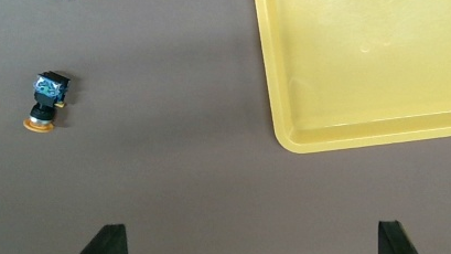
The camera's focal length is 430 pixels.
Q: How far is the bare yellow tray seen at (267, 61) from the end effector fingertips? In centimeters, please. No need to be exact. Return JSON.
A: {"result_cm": 41}
